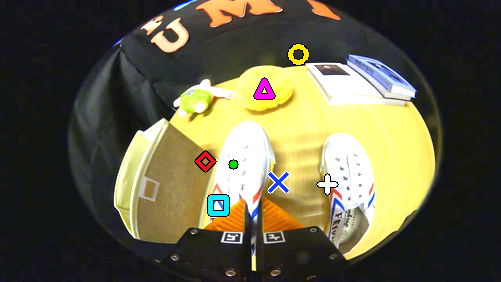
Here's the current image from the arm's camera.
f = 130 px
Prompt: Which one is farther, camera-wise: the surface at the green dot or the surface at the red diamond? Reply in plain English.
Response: In this photo, of the surface at the green dot and the surface at the red diamond, the more distant one is the surface at the red diamond.

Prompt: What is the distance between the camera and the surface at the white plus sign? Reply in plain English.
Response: As far as I can tell, the surface at the white plus sign is 15.9 cm from the camera.

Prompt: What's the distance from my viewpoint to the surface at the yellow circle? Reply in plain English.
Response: Looking through the camera, the surface at the yellow circle is about 45.0 cm away.

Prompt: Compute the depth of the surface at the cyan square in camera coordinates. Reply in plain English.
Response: In this image, the depth of the surface at the cyan square is roughly 14.4 cm.

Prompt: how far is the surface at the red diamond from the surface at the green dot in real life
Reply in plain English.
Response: The distance from the surface at the green dot to the surface at the red diamond is 12.9 cm.

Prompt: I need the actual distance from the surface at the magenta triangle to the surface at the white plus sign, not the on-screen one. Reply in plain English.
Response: The segment joining the surface at the magenta triangle and the surface at the white plus sign has a length of 25.3 cm.

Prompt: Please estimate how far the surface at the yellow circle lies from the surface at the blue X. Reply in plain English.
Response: The 3D distance between the surface at the yellow circle and the surface at the blue X comes to 66.2 cm.

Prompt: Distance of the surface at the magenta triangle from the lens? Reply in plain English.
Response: The surface at the magenta triangle appears at a camera distance of 26.3 cm.

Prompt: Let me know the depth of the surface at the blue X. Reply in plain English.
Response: In this image, the depth of the surface at the blue X is roughly 23.0 cm.

